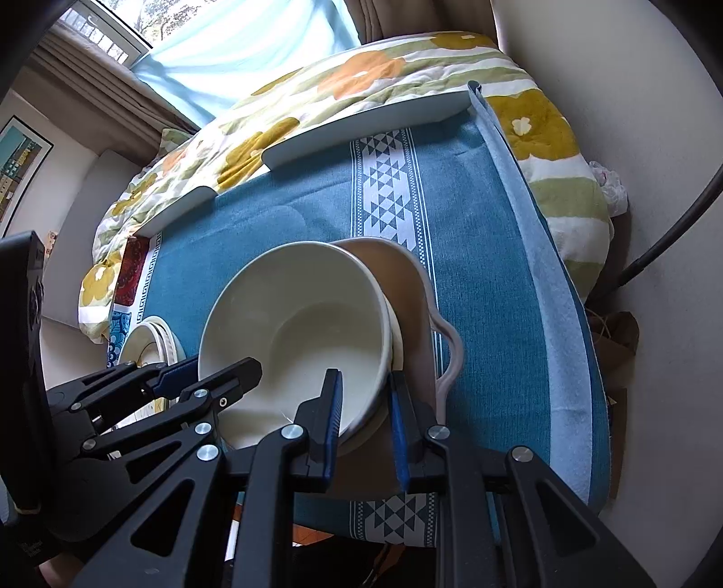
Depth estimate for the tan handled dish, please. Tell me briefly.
The z-distance from the camera to the tan handled dish is 5.1 inches.
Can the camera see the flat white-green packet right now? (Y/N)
N
